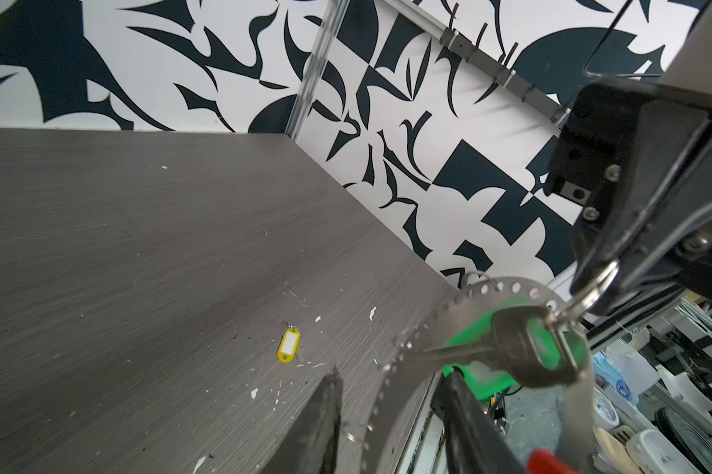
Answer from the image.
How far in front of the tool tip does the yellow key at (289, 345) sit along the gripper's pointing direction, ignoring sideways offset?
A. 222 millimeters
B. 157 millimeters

A. 222 millimeters

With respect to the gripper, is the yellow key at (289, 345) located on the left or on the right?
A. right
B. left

B. left

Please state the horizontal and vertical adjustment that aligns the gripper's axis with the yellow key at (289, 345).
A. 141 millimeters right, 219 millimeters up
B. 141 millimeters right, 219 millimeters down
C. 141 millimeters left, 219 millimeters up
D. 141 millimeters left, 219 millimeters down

D. 141 millimeters left, 219 millimeters down

